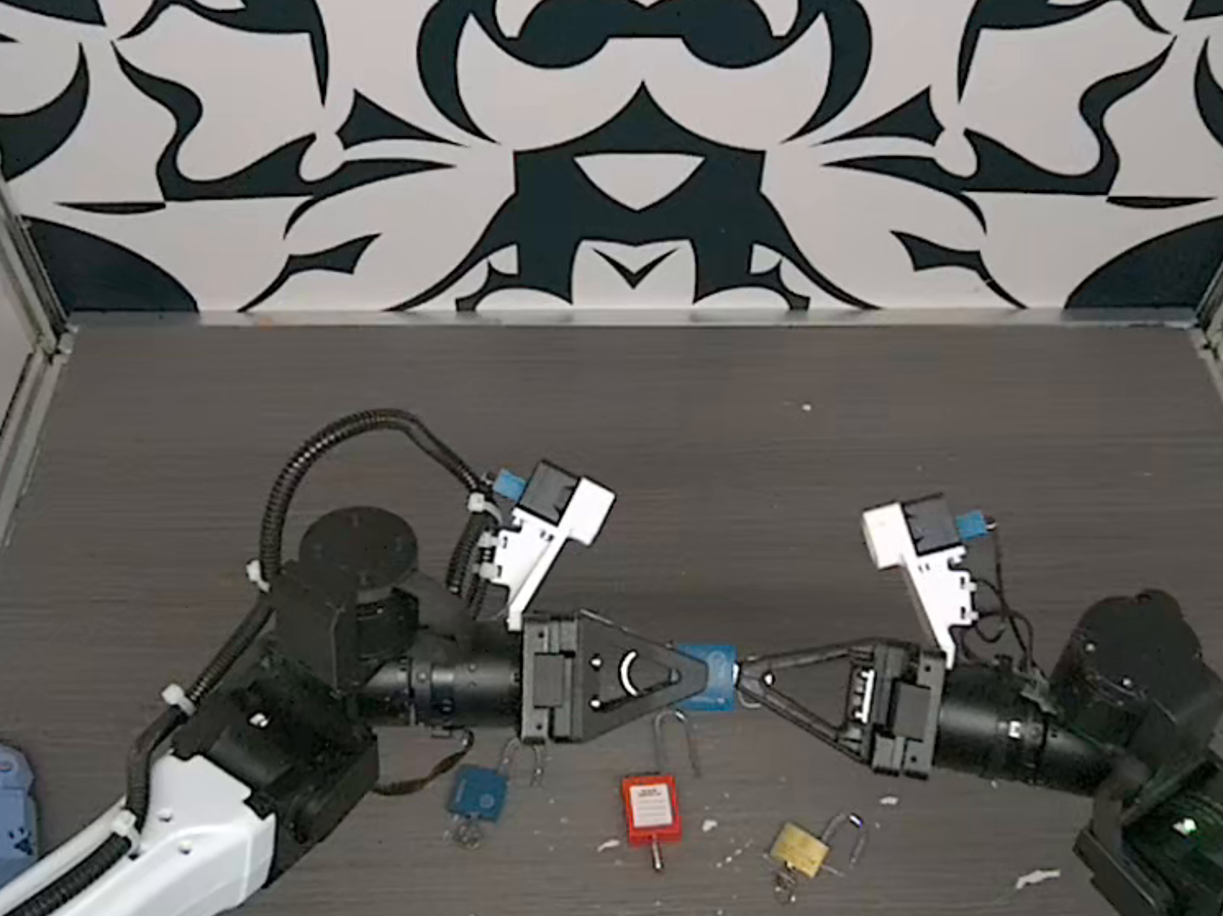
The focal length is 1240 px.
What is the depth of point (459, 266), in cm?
124.4
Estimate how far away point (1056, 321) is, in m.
1.292
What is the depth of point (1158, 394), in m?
1.234
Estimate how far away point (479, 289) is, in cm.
126.1
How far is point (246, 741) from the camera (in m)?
0.587
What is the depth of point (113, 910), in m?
0.495
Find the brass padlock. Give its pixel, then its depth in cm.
(805, 851), 89.8 cm
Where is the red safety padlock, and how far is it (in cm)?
(651, 807), 89.8 cm
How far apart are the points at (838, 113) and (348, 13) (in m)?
0.439
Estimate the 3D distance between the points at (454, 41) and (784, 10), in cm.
27.9
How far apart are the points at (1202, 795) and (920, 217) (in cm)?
71.2
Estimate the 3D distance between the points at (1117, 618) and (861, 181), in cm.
67.7
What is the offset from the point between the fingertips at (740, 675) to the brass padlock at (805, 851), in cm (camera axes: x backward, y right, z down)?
-22.0, 7.6, 16.6
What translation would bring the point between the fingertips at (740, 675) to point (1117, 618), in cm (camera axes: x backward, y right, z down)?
9.2, 16.6, -4.4
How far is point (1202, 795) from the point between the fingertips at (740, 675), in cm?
23.2
